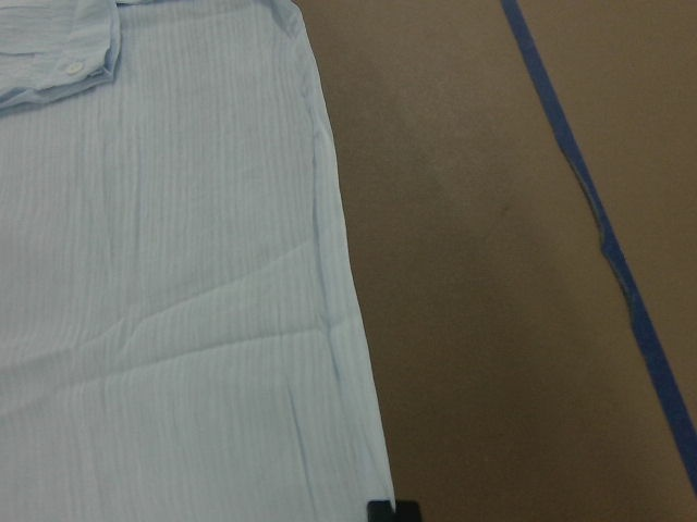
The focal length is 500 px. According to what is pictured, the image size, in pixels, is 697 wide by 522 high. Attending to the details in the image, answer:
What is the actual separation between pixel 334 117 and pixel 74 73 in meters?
0.188

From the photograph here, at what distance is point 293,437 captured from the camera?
242 millimetres

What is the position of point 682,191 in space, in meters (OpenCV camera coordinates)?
(0.172, -0.035, 0.260)

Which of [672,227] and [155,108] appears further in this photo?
[155,108]

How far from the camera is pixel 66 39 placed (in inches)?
14.19

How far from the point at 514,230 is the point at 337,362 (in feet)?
0.380

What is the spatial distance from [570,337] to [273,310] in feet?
0.487

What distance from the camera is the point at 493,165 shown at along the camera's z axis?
0.281m

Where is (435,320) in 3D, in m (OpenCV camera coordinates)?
(0.043, 0.031, 0.254)

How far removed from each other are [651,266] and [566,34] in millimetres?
154

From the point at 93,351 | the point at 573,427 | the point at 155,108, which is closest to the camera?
the point at 573,427

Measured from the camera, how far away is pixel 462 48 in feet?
1.031

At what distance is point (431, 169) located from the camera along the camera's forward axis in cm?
28.6

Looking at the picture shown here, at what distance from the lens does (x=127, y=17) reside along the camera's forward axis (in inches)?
14.23

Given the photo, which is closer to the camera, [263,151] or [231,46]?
[263,151]

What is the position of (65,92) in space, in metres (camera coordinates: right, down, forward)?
(-0.195, -0.114, 0.345)

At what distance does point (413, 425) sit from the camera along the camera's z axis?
0.237 m

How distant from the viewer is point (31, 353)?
0.910 ft

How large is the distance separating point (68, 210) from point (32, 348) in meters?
0.086

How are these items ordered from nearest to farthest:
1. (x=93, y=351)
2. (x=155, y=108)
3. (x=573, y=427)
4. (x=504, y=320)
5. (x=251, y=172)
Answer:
(x=573, y=427) → (x=504, y=320) → (x=93, y=351) → (x=251, y=172) → (x=155, y=108)

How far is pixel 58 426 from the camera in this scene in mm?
260

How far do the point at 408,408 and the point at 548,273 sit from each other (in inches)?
3.84
